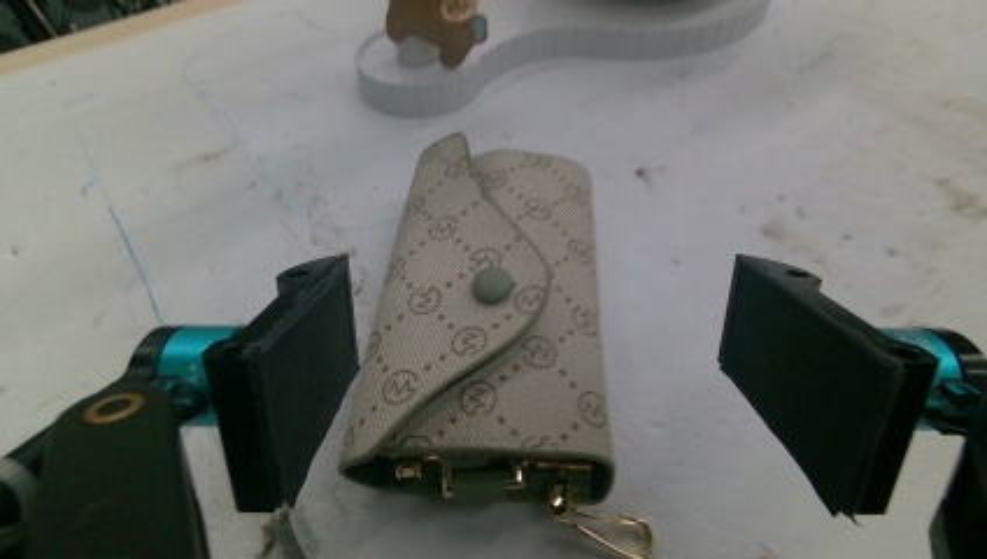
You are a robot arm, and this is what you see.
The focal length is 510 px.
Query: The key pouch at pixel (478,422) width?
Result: 5.7 cm
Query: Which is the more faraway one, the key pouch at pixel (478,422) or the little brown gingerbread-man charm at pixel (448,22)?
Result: the little brown gingerbread-man charm
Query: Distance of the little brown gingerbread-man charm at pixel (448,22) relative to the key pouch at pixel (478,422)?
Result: 16.3 cm
